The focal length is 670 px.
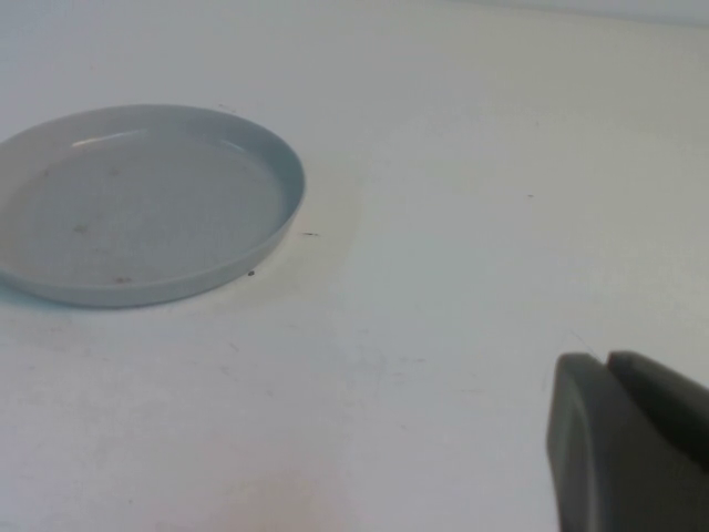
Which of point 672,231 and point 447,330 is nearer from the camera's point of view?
point 447,330

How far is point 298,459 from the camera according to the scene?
11.38 inches

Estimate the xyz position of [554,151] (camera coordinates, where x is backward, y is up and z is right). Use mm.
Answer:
(-518, 99, 155)

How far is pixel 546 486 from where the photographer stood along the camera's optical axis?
28.7 cm

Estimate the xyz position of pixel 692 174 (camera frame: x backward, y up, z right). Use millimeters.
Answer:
(-505, 79, 253)

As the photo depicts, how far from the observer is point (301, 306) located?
0.363m

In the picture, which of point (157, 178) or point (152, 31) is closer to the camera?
point (157, 178)

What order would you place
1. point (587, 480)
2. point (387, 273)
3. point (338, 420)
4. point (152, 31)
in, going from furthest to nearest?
1. point (152, 31)
2. point (387, 273)
3. point (338, 420)
4. point (587, 480)

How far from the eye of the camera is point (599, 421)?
9.1cm

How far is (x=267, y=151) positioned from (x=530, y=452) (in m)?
0.274

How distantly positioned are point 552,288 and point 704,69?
430 millimetres

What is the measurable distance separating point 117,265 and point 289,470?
0.537ft

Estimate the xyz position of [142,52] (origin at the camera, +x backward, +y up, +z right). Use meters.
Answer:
(-0.603, 0.203, -0.187)

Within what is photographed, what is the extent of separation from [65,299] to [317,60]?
0.369 meters

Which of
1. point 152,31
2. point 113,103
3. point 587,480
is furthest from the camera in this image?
point 152,31

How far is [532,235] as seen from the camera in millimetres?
428

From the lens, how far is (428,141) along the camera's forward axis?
51.6 cm

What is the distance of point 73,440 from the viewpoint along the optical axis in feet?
0.949

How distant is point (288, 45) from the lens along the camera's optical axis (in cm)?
64.3

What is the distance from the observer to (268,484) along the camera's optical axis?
279mm

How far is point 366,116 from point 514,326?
0.816ft

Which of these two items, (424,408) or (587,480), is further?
(424,408)
